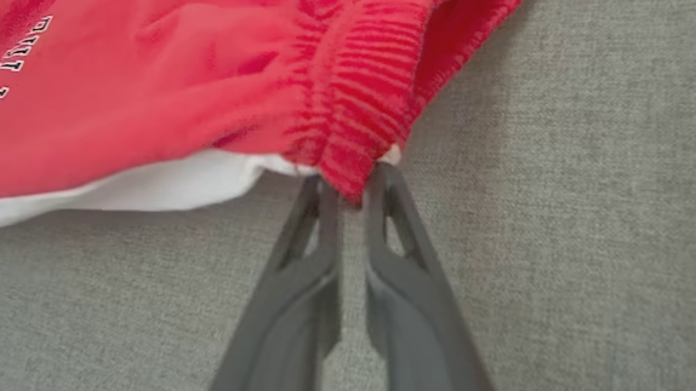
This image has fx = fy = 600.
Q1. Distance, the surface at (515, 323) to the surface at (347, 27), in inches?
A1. 3.0

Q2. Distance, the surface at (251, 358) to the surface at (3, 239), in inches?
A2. 7.4

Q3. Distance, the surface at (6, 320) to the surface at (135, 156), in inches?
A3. 3.6

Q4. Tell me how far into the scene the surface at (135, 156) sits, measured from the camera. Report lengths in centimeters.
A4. 15.4

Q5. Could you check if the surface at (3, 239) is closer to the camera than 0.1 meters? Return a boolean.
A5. false

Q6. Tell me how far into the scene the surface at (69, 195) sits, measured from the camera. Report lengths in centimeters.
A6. 17.9

